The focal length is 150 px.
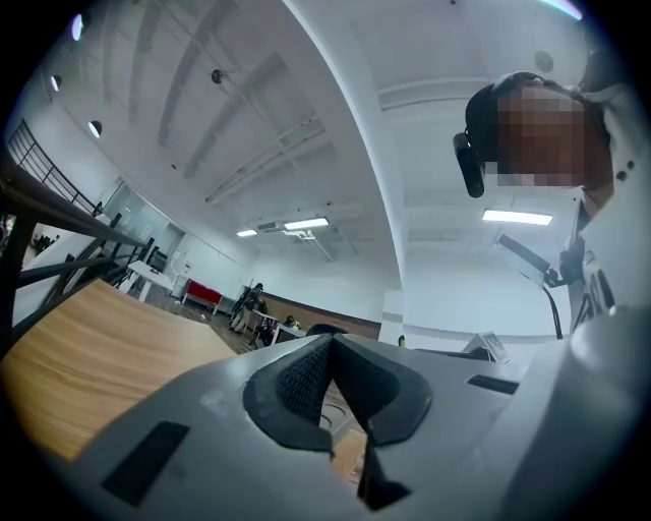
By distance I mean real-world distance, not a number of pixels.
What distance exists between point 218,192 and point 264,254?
9.204 feet

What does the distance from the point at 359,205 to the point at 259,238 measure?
3910 mm

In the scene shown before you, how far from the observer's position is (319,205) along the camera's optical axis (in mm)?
3390

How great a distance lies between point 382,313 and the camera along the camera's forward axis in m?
2.86

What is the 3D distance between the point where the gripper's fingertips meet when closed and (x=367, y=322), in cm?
340.9

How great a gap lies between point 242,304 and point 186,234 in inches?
128.88

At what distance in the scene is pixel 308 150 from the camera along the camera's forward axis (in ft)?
7.33

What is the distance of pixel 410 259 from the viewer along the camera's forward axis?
3201 mm

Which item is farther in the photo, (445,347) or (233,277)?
(233,277)

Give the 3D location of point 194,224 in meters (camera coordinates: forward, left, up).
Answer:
(4.269, 4.661, 1.241)

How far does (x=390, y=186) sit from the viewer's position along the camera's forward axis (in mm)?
1579

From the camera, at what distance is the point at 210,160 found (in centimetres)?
286.4

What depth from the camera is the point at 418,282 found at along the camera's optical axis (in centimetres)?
290.3

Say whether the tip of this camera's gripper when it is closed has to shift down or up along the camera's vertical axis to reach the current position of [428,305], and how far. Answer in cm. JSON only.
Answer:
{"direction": "down", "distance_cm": 83.7}

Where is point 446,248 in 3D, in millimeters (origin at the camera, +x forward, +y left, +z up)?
(2821, -2504, 240)

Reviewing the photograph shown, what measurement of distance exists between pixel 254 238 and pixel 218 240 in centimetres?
138.1

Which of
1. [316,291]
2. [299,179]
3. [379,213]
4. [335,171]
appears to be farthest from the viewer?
[316,291]

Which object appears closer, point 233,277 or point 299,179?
point 299,179

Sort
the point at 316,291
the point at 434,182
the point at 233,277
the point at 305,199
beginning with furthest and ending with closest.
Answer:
the point at 233,277
the point at 316,291
the point at 305,199
the point at 434,182

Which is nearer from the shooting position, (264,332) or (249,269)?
(264,332)

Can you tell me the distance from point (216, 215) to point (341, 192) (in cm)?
481.7

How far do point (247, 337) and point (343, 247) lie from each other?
355.4cm

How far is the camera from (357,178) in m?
1.11

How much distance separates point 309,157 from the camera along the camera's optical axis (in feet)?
7.78

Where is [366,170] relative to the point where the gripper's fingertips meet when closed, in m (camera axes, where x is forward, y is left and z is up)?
(0.912, -0.270, 0.715)

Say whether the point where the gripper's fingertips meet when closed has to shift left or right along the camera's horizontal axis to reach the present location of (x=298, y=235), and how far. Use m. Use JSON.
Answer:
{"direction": "left", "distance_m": 0.714}

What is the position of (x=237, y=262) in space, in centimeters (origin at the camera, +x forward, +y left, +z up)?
(549.3, 357.8, -8.0)
